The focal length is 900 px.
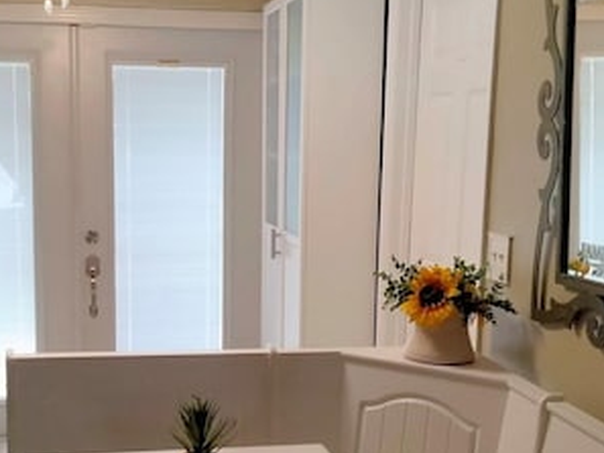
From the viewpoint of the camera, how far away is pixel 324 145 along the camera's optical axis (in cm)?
364

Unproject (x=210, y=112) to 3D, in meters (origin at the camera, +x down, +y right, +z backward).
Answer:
(-0.56, -0.45, -4.48)

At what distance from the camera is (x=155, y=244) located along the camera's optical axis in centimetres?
444

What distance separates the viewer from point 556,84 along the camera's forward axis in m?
2.45

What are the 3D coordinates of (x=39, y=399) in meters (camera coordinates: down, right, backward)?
(0.50, -0.75, -2.52)

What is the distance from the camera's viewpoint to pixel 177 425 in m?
2.60

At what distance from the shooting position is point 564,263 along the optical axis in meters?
2.37

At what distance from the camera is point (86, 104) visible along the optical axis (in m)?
4.28

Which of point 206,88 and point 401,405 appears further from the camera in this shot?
point 206,88

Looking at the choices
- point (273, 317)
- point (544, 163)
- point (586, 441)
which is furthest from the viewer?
point (273, 317)

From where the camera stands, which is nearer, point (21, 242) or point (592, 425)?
point (592, 425)

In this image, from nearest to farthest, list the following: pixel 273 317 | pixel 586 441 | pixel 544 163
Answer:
pixel 586 441
pixel 544 163
pixel 273 317

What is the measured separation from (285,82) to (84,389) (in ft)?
6.11

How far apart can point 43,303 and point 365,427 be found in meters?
2.22

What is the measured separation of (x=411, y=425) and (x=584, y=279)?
0.65m

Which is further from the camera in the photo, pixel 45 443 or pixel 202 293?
pixel 202 293

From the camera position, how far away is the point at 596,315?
2234 mm

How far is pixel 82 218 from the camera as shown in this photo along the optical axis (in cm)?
431

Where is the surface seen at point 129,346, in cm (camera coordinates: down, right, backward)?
(60, -87, -446)

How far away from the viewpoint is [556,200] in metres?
2.43

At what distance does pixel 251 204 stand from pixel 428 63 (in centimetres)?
140

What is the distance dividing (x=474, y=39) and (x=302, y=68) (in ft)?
2.67

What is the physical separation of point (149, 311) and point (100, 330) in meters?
0.26
